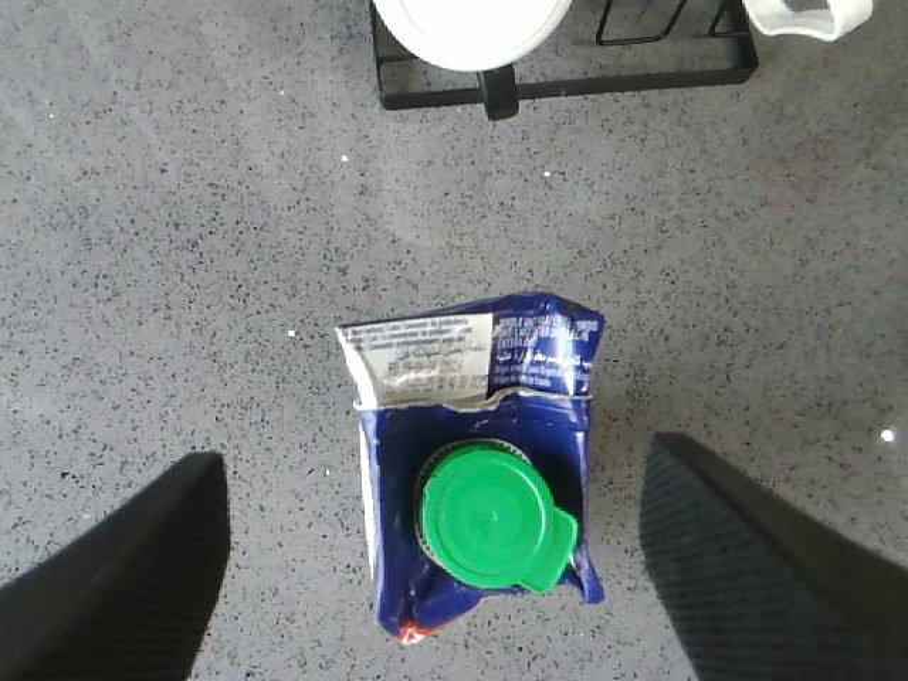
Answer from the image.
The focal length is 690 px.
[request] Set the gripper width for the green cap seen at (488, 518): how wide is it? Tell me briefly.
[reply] About 0.039 metres, judging by the image.
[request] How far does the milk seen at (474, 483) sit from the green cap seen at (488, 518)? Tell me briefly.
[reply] About 0.009 metres, straight-line.
